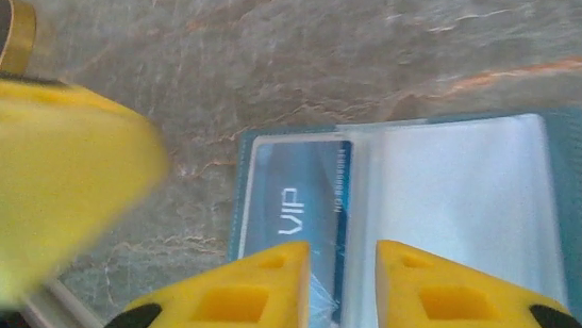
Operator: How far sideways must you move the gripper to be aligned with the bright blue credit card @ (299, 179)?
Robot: 2.0 cm to the left
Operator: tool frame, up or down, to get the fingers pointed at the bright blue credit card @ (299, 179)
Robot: down
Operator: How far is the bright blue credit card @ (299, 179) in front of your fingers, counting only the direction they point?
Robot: 8.9 cm
